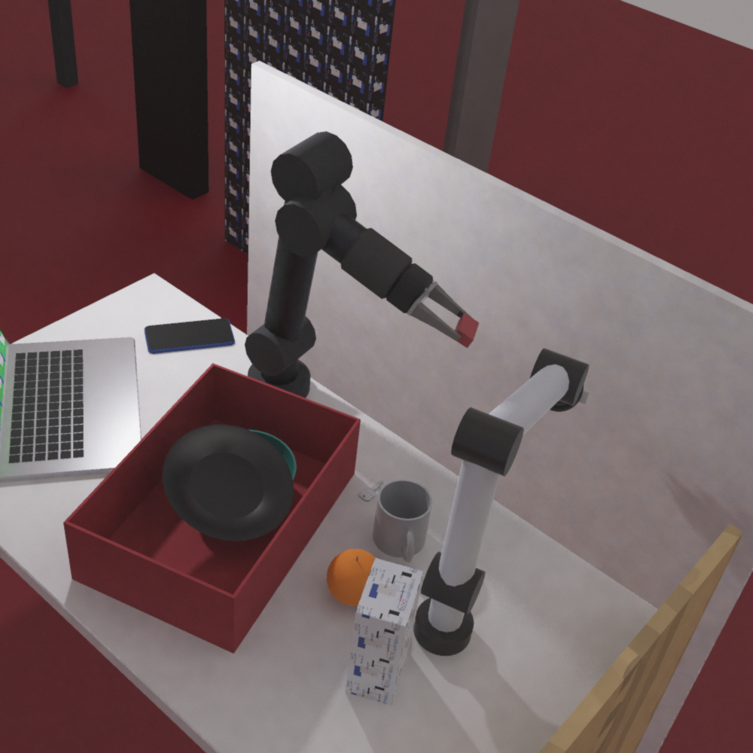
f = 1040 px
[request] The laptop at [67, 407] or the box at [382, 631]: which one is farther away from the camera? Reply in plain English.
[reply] Probably the laptop.
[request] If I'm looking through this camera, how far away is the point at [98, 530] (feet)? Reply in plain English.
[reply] Looks like 4.8 feet.
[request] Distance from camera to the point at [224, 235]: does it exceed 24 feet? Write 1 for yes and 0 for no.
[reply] 0
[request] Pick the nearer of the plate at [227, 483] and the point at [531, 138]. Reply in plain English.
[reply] The closer one is the plate at [227, 483].
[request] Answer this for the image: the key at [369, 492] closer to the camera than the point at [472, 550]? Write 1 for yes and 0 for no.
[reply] 0
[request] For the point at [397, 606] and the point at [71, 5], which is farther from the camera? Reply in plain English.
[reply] The point at [71, 5], I'd say.
